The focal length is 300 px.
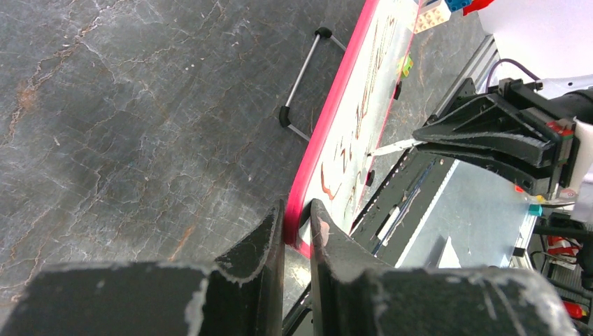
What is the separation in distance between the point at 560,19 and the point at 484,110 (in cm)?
62.2

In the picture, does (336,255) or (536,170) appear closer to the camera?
(336,255)

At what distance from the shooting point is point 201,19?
31.2 centimetres

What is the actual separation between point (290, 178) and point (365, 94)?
195 millimetres

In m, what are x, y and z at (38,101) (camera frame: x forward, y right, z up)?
(0.233, -0.205, 0.053)

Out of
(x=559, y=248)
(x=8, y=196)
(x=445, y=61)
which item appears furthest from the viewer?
(x=559, y=248)

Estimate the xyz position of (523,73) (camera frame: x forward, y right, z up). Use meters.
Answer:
(0.791, 0.588, 0.253)

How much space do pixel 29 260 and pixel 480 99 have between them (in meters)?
0.425

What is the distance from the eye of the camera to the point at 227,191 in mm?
327

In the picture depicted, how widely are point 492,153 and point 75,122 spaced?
371 mm

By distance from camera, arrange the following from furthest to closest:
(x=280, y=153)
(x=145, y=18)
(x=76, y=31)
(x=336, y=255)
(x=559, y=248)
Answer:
(x=559, y=248)
(x=280, y=153)
(x=145, y=18)
(x=76, y=31)
(x=336, y=255)

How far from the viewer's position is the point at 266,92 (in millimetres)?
359

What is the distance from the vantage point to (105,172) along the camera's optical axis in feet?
0.852

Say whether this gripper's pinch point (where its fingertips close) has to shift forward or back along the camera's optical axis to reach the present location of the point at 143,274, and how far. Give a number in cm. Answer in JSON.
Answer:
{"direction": "back", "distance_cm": 11.6}

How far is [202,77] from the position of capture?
1.023 ft

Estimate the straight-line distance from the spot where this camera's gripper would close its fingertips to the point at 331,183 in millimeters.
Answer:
28

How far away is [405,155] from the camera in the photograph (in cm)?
53.3

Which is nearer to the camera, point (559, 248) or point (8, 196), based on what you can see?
point (8, 196)

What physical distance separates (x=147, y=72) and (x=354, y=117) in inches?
8.22

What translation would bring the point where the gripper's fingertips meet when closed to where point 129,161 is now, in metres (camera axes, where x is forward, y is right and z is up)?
(0.121, -0.153, 0.025)

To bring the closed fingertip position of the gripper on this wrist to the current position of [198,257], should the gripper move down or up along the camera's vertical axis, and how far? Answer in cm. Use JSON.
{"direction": "down", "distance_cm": 7.1}

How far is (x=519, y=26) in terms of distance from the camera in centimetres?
72.9

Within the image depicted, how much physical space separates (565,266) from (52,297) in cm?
405.0

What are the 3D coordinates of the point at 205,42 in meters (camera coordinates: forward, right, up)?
(0.315, -0.100, 0.132)

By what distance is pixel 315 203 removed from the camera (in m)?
0.136

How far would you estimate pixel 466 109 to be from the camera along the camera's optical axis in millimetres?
313

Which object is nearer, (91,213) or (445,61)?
(91,213)
